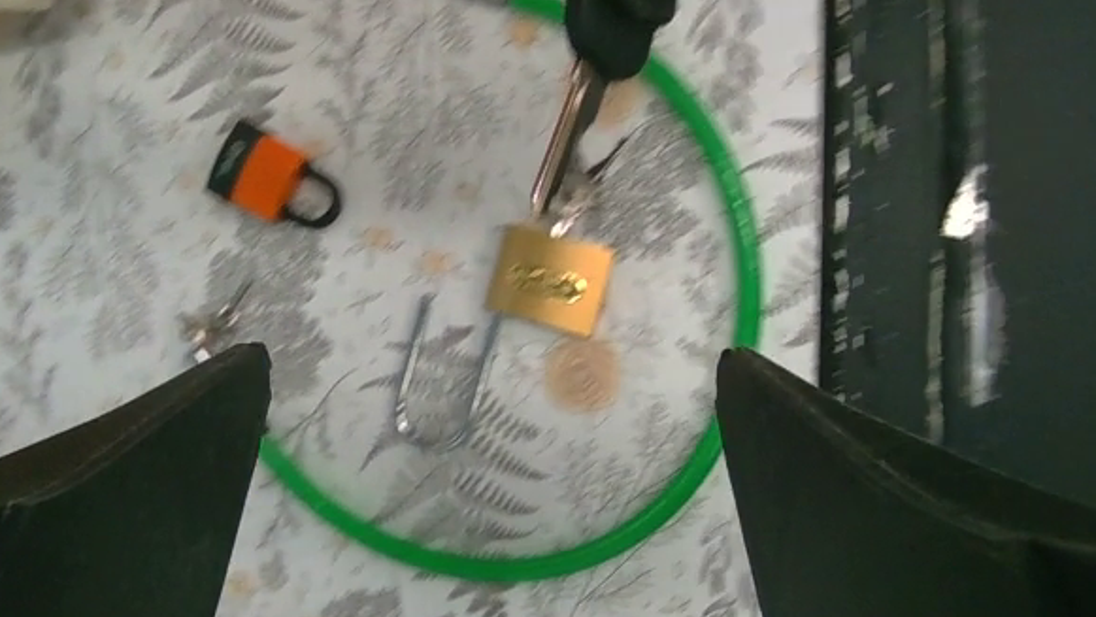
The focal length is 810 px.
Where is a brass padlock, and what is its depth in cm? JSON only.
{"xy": [551, 272], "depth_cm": 40.5}
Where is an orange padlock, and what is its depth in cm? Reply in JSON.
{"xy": [263, 168], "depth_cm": 43.5}
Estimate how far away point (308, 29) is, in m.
0.457
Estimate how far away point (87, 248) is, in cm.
47.8
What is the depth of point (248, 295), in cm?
45.5
